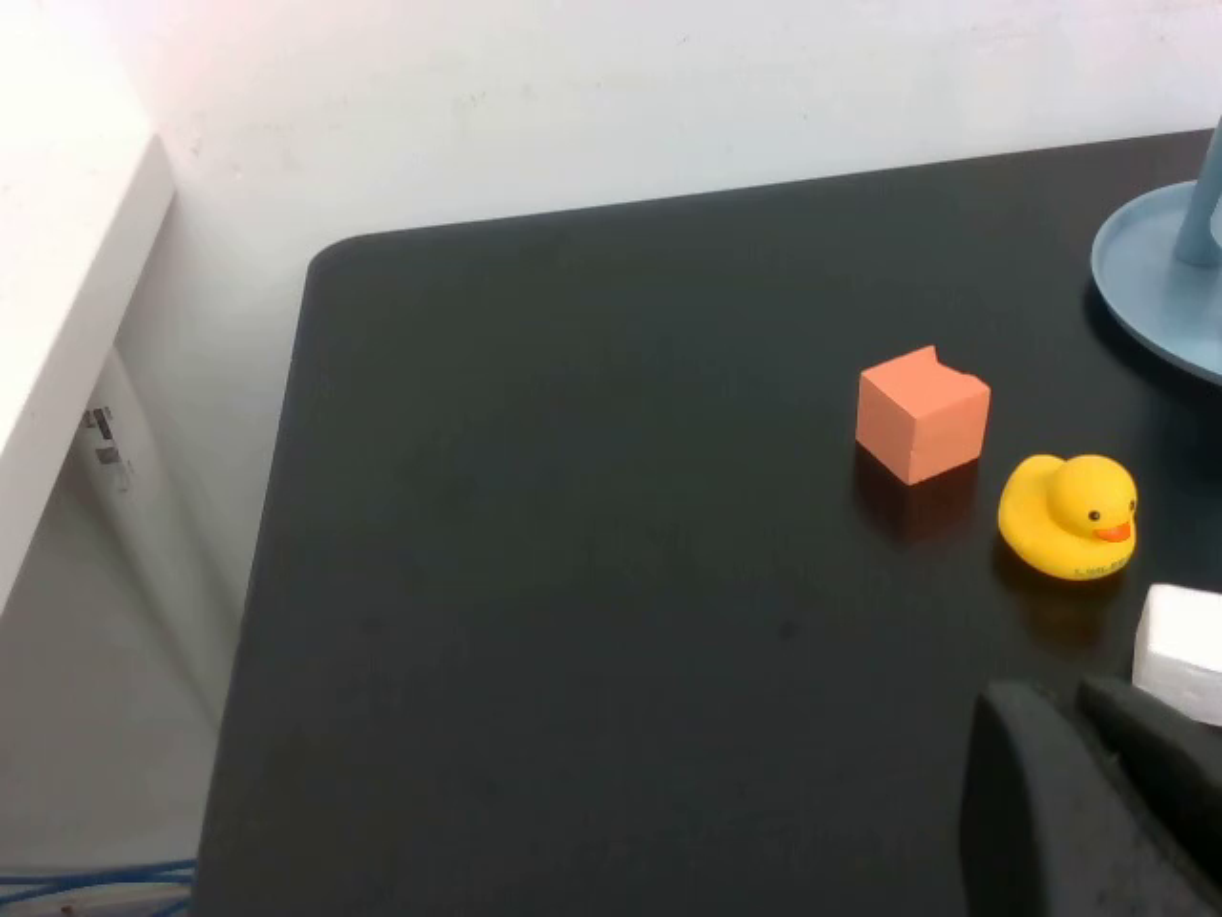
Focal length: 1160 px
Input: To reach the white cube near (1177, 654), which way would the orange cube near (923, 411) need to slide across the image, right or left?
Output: right
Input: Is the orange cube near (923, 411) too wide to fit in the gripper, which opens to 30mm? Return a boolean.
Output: true
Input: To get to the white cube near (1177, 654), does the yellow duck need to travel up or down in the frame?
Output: down
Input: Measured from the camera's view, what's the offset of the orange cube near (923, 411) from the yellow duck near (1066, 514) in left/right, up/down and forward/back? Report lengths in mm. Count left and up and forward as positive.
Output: (43, 41, 38)
